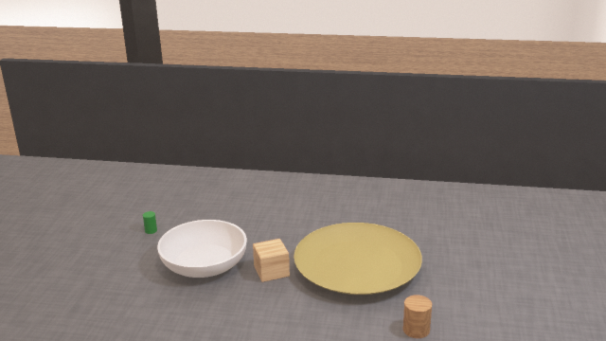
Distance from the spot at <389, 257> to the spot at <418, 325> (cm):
19.6
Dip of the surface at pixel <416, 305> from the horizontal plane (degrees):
1
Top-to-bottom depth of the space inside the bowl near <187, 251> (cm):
3.4
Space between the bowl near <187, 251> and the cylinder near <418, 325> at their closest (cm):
27.6
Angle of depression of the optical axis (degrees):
26
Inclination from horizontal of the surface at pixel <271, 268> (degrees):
90
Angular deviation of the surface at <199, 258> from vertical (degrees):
90
